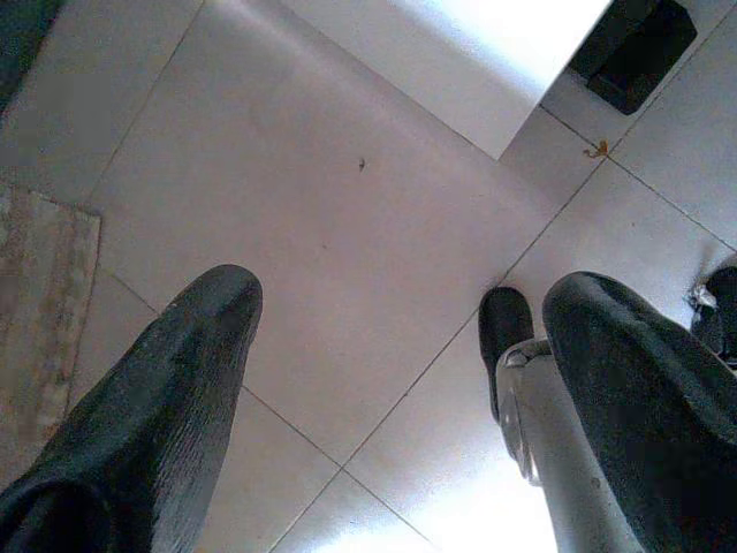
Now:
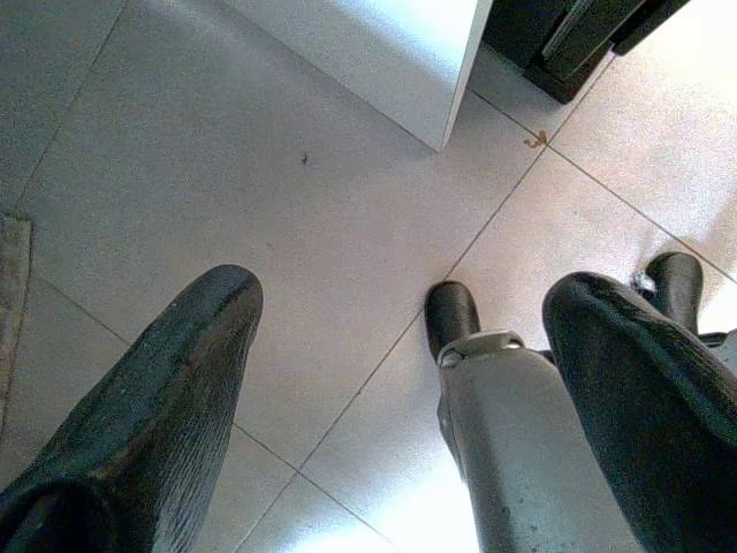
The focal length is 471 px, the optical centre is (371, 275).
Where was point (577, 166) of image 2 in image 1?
[637, 177]
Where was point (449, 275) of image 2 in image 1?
[503, 282]
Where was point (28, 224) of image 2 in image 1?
[97, 219]
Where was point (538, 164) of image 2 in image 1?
[597, 174]
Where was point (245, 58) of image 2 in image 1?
[309, 64]
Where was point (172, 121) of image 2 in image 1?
[235, 123]
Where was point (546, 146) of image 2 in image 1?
[606, 157]
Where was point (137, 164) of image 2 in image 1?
[201, 164]
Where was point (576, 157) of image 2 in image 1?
[636, 168]
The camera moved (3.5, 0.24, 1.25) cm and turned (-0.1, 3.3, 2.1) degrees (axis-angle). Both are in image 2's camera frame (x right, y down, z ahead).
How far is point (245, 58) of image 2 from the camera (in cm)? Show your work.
Match in image 1: (309, 64)
Lens distortion: small
Without the rotation = (309, 64) rotated by (0.1, -3.3, -2.1) degrees = (273, 64)
Disparity in x = 273 - 245 = 28 px
Pixels from centre = 273 - 371 = -98 px
Depth = (focal length * move right - pixels from centre * move ahead) / disparity = (471 * 3.5 - (-98) * 1.25) / 28 = (1648.5 - (-122.5)) / 28 = 1771 / 28 = 63.2 cm
